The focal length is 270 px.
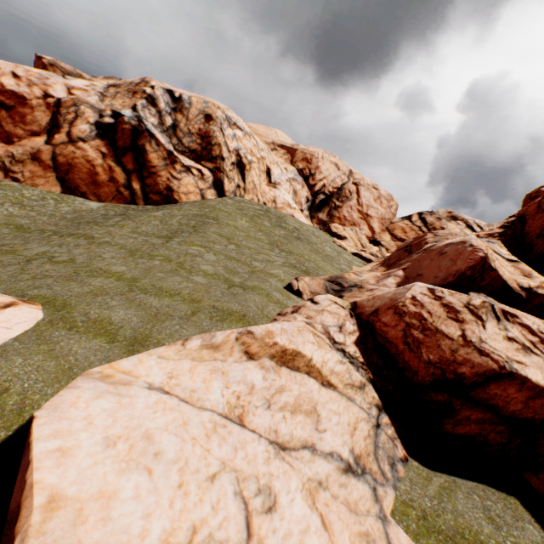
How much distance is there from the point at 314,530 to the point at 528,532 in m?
5.27

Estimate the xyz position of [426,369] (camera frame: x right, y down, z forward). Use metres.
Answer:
(4.90, 3.09, 8.64)

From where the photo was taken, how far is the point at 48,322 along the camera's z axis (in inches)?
322

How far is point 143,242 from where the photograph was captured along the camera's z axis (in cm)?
1697

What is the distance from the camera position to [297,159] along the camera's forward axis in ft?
167

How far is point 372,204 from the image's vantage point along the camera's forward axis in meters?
57.7

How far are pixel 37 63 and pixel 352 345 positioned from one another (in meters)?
59.6

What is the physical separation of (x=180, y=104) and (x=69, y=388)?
112 feet

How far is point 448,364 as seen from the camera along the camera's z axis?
8.41m

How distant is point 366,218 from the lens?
56.9 m

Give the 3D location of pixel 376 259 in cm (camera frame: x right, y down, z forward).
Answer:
(1377, -162, 3569)

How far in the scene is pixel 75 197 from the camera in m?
26.3

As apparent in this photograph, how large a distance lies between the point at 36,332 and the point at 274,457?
23.9ft

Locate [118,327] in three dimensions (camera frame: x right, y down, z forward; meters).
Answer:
(-4.90, 1.78, 8.68)

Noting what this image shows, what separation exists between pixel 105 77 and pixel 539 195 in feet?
214

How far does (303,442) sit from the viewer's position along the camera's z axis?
650 centimetres

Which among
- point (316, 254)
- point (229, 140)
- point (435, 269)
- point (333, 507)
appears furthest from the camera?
point (229, 140)

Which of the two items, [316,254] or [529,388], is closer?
[529,388]

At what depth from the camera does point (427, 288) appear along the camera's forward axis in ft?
33.0

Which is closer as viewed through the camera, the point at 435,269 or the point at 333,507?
the point at 333,507

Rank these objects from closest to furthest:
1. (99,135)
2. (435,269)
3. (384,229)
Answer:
(435,269), (99,135), (384,229)

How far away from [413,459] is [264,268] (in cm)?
1180
